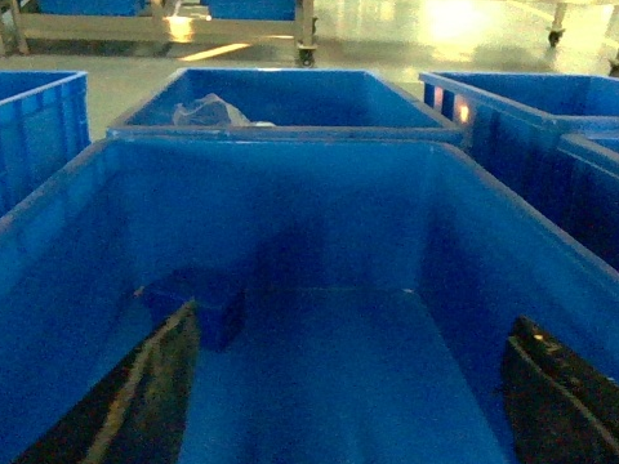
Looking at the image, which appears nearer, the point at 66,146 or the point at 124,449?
the point at 124,449

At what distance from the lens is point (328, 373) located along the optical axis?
424 mm

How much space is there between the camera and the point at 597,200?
45.4cm

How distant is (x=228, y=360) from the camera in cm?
43.4

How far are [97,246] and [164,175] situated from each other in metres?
0.096

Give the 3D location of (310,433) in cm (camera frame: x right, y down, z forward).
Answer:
(0.0, 14.2, 37.1)

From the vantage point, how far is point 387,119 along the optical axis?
2.508 ft

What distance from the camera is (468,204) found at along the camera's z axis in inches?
15.92

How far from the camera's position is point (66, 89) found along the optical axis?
0.807m

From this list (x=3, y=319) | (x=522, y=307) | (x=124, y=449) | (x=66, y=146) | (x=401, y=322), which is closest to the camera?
(x=124, y=449)

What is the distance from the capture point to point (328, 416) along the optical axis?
384mm

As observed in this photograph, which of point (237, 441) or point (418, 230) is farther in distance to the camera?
point (418, 230)

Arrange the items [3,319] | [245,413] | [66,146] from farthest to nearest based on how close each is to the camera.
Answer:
[66,146], [245,413], [3,319]

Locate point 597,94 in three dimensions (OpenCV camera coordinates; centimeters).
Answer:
(53.0, -25.3, 95.2)

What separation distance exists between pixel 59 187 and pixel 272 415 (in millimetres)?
220

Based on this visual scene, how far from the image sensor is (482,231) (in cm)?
37.9

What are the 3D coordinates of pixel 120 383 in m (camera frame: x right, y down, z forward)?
(-0.028, 0.022, 0.077)

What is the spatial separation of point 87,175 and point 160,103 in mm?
313

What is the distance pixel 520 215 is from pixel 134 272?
1.174 ft

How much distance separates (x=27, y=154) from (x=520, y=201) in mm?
615

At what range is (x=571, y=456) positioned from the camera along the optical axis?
0.076m

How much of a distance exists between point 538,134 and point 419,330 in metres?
0.250
